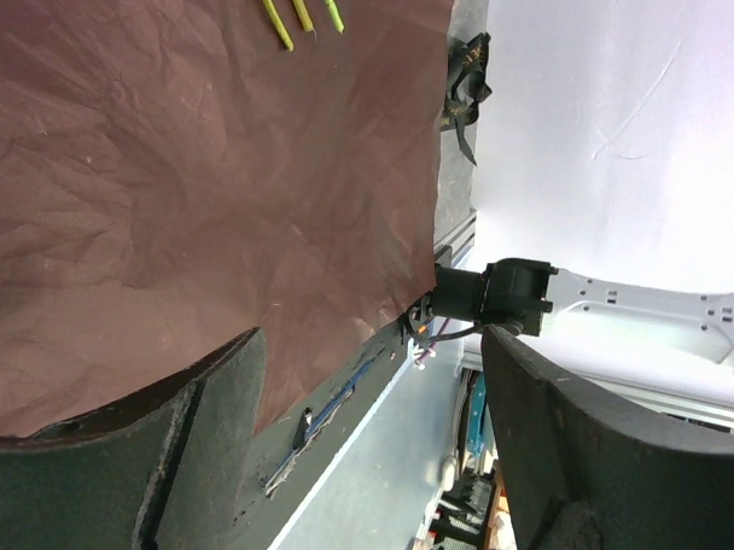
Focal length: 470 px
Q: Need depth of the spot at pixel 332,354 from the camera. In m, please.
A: 0.339 m
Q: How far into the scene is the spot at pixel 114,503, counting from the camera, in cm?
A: 6.4 cm
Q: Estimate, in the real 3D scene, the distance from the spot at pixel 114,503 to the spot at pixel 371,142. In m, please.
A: 0.332 m
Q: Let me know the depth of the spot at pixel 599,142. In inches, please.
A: 29.2 in
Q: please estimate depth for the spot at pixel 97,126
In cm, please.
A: 16.4 cm
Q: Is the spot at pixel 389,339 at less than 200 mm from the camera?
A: no
